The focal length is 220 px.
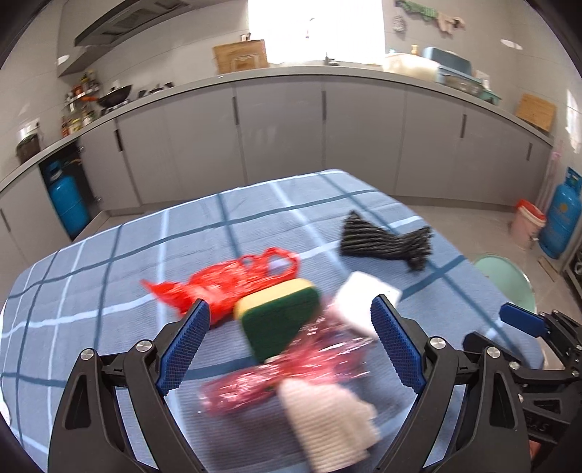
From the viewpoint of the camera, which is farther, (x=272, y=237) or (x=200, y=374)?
(x=272, y=237)

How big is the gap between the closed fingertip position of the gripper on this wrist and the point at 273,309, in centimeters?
3.6

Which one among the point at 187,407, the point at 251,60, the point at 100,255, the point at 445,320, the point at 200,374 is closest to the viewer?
the point at 187,407

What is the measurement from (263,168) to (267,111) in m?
0.31

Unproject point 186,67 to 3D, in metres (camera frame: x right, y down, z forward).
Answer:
(-0.768, -1.287, 1.194)

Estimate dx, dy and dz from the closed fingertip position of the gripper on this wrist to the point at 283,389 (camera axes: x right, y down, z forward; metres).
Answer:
(-0.003, 0.078, 0.010)

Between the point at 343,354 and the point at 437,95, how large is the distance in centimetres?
128.6

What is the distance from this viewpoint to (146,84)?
1239 mm

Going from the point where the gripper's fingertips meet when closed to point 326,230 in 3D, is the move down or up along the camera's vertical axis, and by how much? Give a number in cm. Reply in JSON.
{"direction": "up", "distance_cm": 4.6}

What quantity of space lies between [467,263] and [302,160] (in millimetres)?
1010

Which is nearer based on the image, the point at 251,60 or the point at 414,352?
the point at 414,352

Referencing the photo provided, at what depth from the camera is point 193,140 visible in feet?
3.48

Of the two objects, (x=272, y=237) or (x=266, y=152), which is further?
(x=266, y=152)

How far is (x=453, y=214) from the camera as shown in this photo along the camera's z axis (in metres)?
1.18

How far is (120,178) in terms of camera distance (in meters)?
1.19

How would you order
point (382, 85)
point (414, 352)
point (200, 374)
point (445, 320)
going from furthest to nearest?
1. point (382, 85)
2. point (445, 320)
3. point (200, 374)
4. point (414, 352)

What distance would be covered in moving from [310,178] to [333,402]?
15.57 inches

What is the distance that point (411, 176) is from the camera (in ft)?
3.69

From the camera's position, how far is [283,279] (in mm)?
238

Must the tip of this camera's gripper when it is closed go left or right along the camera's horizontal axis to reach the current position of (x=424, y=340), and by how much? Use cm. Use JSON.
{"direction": "right", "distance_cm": 5.4}

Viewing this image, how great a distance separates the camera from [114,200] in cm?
130.8

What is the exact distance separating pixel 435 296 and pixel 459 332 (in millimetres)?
54

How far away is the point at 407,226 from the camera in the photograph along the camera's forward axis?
30.7 centimetres

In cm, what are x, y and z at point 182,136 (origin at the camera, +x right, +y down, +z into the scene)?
(-58.3, -56.0, 104.7)

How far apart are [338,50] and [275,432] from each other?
1.78 metres

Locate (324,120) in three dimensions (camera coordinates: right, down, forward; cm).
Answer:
(17.5, -57.6, 98.3)

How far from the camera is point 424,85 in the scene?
775 mm
